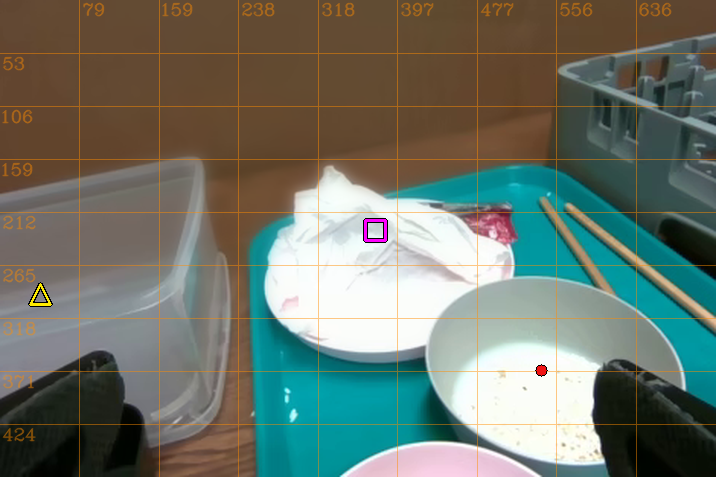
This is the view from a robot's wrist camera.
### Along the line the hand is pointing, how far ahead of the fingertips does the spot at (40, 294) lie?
26.9 cm

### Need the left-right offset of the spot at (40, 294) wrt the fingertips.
left: 27.3 cm

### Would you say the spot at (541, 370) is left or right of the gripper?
right

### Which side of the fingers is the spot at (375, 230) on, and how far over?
right: 0.9 cm

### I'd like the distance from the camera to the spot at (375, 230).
33.5 cm

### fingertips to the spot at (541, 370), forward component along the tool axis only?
14.0 cm

